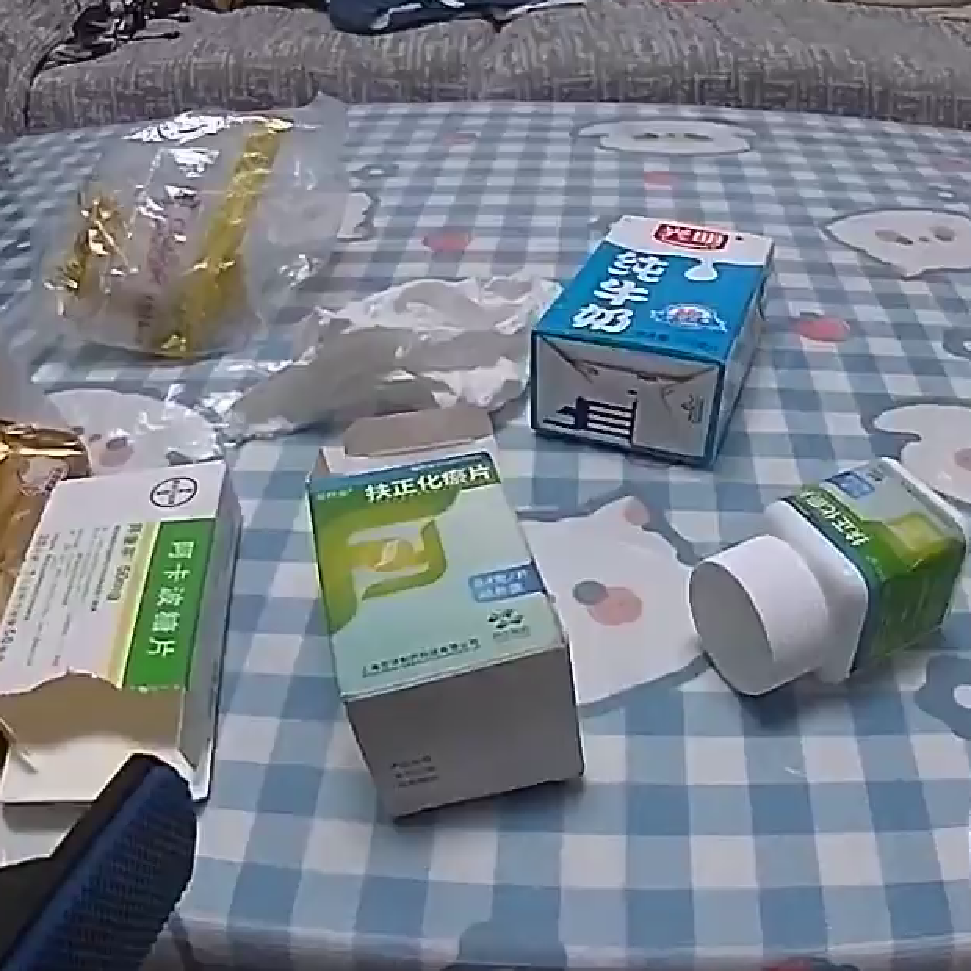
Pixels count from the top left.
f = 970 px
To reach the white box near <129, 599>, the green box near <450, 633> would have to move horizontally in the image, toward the left.
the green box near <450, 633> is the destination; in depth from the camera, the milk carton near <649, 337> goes closer
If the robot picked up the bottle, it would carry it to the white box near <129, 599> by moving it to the left in the frame.
